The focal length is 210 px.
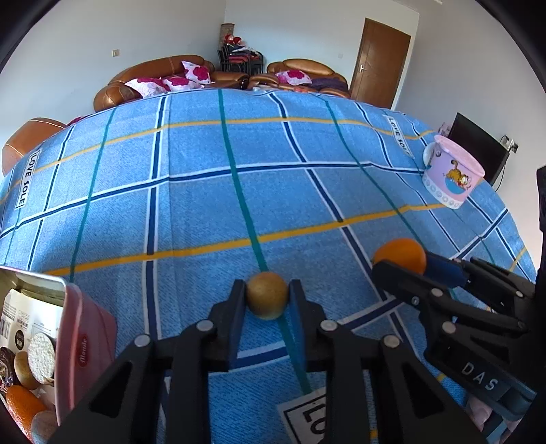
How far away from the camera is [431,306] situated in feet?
0.243

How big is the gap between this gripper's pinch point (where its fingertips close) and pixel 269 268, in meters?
0.014

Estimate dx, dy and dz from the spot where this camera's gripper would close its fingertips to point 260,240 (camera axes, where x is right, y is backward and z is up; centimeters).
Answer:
(-0.5, -2.3, 3.0)

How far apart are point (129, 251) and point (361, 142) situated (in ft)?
1.015

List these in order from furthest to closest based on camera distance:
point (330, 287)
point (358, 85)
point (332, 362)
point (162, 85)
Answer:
point (358, 85) > point (162, 85) > point (330, 287) > point (332, 362)

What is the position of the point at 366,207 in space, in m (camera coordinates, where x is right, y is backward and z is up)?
(0.099, -0.191, 0.026)

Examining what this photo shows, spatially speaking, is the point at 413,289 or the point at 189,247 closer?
the point at 413,289

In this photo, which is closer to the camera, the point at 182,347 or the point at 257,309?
the point at 182,347

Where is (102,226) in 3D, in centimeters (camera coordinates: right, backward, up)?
(-14.3, -13.9, 0.6)

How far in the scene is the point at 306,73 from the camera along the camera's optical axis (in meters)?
2.606

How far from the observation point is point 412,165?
28.0 centimetres

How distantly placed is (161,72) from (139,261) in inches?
109.14

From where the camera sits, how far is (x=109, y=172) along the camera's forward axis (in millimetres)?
168

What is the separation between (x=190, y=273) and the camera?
12.8 centimetres

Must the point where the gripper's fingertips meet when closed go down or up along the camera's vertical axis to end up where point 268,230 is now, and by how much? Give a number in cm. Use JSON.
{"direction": "up", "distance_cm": 3.7}

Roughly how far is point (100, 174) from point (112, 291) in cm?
13.7

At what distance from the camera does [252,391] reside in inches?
3.44

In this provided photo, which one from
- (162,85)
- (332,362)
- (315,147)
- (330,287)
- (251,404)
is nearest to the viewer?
(332,362)

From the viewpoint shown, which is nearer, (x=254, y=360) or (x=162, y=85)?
(x=254, y=360)

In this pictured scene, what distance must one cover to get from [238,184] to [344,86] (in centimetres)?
355.0

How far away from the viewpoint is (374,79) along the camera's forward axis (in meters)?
2.692

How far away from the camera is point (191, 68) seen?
1992mm

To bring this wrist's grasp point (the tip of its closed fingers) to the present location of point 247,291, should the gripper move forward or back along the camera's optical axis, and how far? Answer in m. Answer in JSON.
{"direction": "back", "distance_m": 0.019}

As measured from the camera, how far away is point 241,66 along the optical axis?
2682 mm

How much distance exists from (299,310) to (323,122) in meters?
0.259

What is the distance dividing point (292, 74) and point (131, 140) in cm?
326.7

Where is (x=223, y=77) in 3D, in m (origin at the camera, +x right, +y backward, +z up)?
(-0.646, -2.411, 2.314)
